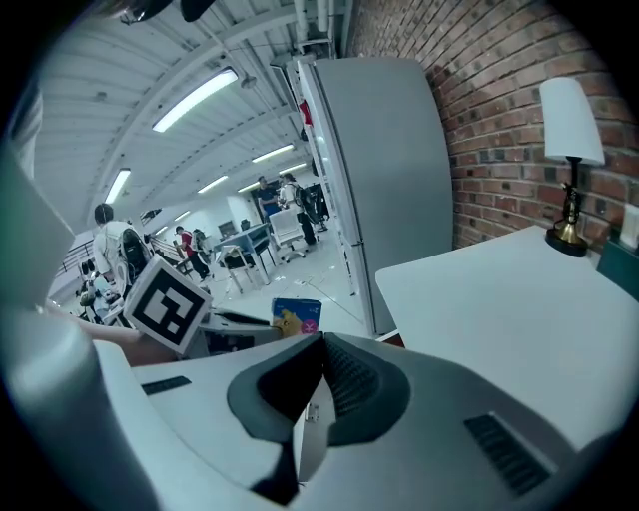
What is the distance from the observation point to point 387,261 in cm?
113.5

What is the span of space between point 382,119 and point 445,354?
1256mm

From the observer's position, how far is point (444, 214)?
0.98 m

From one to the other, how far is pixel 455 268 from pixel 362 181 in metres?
0.77

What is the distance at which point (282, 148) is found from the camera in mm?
6575

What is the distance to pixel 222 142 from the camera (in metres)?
4.62

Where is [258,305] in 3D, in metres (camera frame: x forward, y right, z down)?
(3.184, -1.370, 1.163)

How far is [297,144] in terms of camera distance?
7.01m

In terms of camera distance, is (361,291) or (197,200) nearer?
(361,291)

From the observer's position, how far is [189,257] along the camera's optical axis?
5.48 metres

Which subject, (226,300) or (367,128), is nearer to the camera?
(367,128)

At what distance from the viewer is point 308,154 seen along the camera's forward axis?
728.5cm

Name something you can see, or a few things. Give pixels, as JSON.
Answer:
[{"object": "box", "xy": [296, 314]}]

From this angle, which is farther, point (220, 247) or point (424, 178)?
point (220, 247)

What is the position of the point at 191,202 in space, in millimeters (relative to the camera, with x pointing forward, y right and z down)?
(6670, -7088, -2925)

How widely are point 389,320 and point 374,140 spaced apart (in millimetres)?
1566

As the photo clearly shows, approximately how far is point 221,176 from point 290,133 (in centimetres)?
421.9

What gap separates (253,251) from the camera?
3.66 metres
